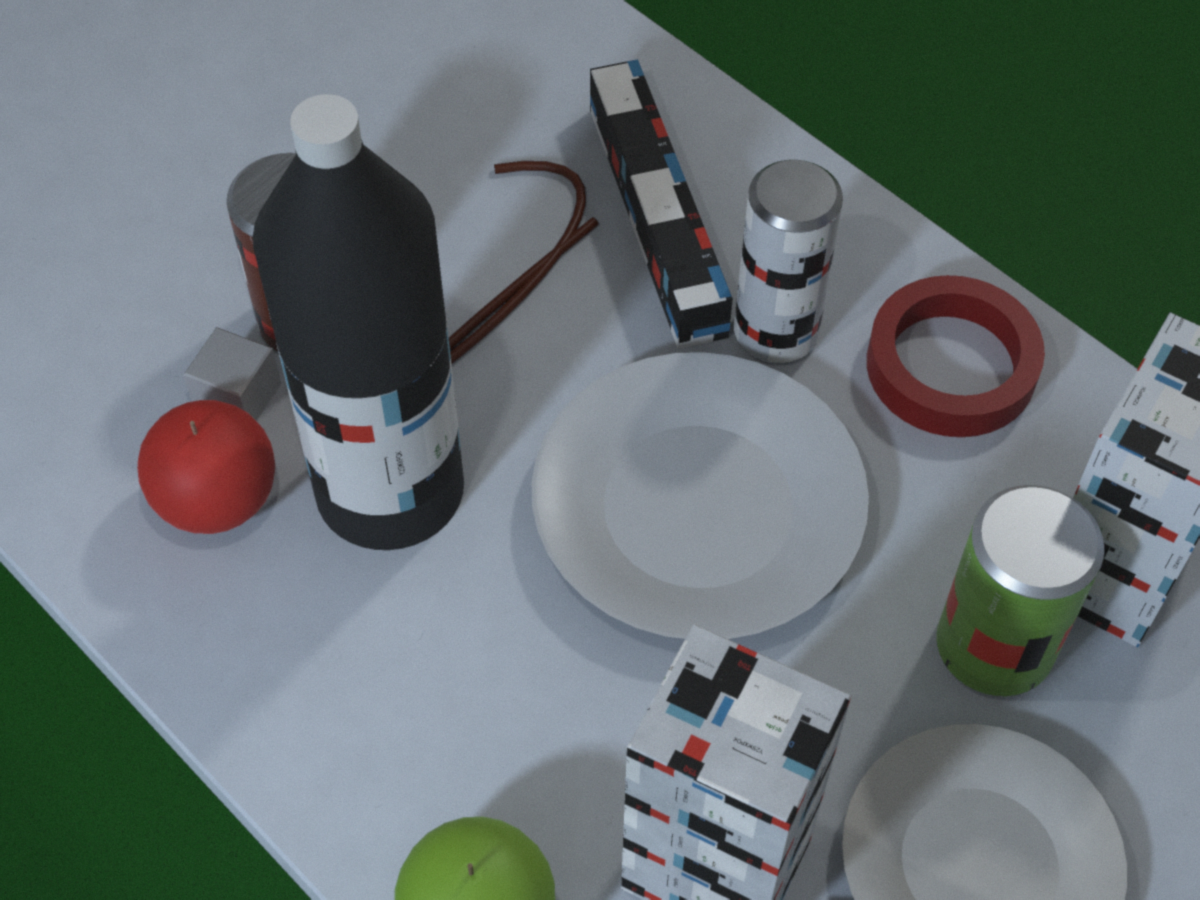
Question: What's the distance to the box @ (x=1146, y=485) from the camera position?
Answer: Somewhere near 904 mm.

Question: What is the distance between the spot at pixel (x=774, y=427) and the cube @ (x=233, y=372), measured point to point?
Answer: That's roughly 321 mm.

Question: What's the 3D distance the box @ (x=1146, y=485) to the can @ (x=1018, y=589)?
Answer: ~83 mm

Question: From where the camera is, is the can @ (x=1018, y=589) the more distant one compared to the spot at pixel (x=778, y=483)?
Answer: no

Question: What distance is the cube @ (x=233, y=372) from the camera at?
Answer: 1067 mm, roughly.

